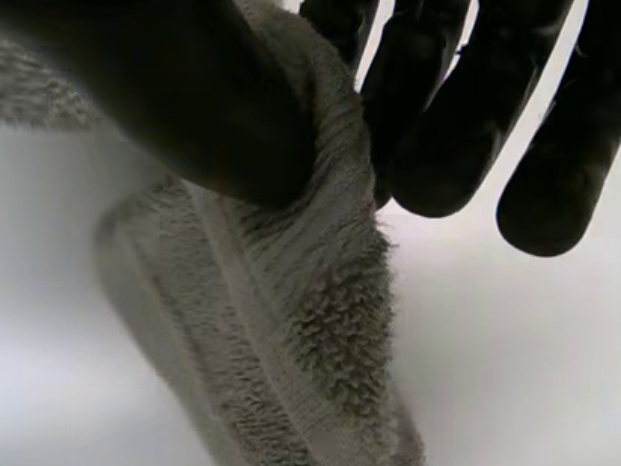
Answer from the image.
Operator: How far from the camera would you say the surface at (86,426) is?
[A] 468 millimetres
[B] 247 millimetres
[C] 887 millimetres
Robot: B
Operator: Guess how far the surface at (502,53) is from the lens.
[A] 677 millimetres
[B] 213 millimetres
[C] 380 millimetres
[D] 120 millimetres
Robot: D
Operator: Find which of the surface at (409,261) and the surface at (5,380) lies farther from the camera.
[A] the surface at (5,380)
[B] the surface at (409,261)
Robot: B
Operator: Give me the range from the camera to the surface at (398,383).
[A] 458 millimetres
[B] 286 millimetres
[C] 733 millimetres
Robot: B
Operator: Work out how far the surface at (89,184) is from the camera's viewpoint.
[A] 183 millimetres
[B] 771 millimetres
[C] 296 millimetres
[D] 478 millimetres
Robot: C
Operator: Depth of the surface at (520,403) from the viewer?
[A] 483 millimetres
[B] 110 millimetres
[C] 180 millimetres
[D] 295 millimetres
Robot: D
